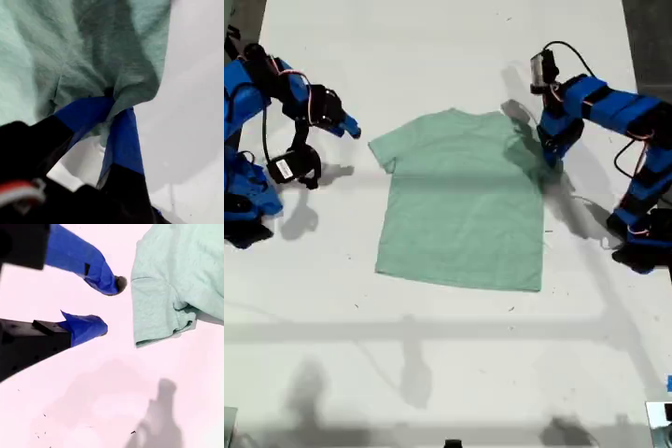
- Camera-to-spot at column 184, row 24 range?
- 126 mm
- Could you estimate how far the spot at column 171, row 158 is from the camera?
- 223 mm
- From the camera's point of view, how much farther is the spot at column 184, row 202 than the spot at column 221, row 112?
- 112 mm
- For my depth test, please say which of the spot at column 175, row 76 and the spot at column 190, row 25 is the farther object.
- The spot at column 175, row 76
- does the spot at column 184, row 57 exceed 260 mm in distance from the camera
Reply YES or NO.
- NO
